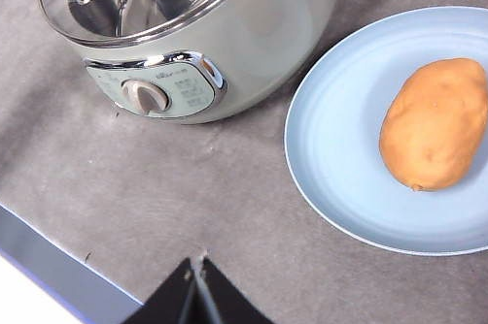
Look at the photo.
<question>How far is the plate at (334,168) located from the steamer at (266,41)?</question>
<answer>Approximately 4.5 in.</answer>
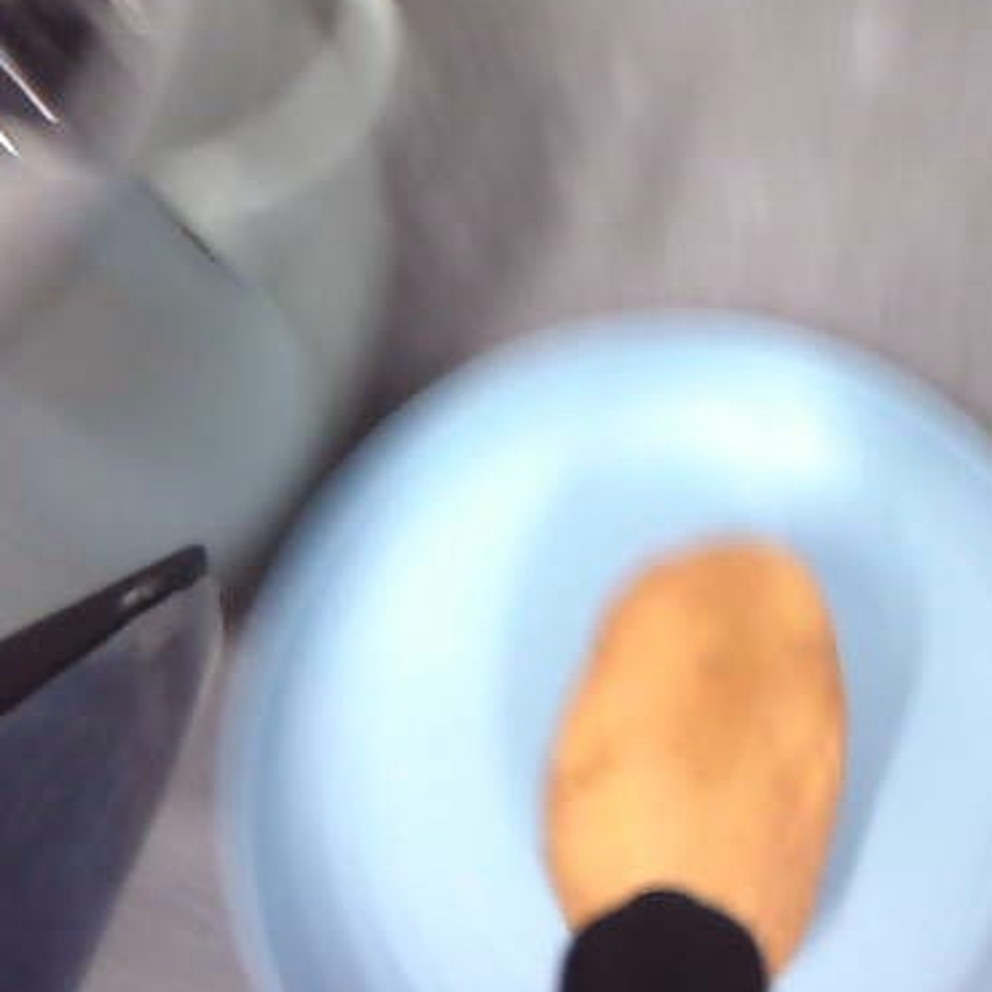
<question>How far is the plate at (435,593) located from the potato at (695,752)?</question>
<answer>Approximately 3.9 in.</answer>
